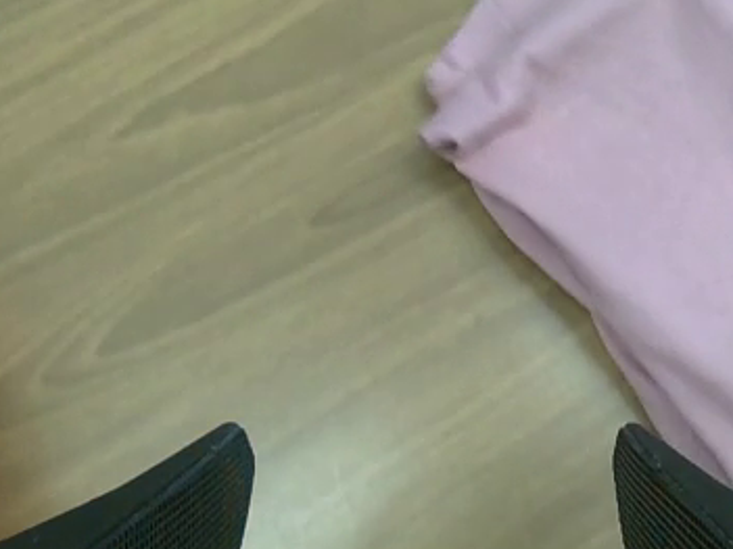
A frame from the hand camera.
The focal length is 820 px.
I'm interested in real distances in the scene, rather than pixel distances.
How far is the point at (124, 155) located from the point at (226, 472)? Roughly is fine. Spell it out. twenty-four centimetres
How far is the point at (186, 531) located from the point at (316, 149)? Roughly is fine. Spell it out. twenty-four centimetres
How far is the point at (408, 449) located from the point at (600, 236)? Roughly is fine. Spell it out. eleven centimetres
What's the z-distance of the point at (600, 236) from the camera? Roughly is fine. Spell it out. thirty centimetres
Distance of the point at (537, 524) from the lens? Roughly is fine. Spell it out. twenty-nine centimetres
